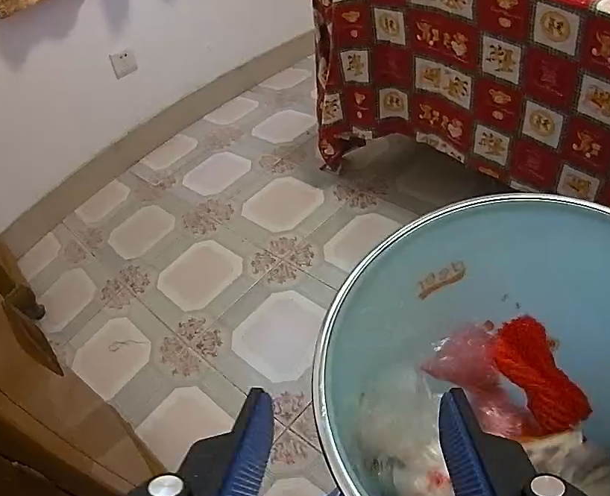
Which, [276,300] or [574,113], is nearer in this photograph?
[574,113]

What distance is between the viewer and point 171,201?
1.360 m

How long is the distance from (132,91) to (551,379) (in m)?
1.560

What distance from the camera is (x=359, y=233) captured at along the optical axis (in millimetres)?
1110

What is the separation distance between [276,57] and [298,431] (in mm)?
1556

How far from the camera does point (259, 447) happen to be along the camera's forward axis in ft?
0.325

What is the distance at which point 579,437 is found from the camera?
0.276 m

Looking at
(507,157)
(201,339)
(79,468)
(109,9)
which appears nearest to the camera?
(79,468)

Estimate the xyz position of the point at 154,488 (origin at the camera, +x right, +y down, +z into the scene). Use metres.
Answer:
(-0.029, 0.043, 0.073)

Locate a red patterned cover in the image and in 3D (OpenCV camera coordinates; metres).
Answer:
(579,43), at (0.429, -0.344, 0.597)

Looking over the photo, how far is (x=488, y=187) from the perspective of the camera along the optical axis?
1128 mm

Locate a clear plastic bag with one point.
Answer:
(400, 438)

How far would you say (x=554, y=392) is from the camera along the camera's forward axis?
293 millimetres

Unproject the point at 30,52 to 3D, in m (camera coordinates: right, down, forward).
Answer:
(-0.845, -0.603, 1.127)

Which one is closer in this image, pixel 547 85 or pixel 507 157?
pixel 547 85

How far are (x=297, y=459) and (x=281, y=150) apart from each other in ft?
3.162

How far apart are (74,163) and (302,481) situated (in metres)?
1.263

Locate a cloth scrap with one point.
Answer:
(579,461)

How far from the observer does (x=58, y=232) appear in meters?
1.390

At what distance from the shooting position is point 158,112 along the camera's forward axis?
1.590m
